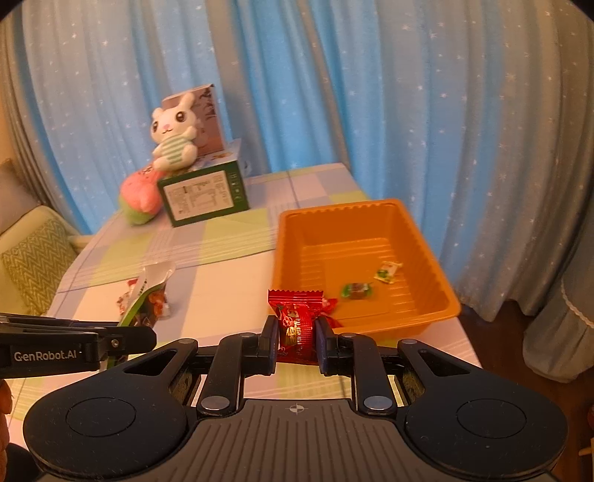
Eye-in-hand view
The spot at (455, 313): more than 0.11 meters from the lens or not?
yes

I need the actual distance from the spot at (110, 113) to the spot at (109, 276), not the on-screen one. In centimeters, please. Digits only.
76.2

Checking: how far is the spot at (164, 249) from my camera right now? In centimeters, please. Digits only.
58.0

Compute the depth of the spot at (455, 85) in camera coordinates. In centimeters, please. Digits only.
64.1

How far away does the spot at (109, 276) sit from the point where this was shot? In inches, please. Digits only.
21.1

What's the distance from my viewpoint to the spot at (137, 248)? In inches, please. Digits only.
24.0

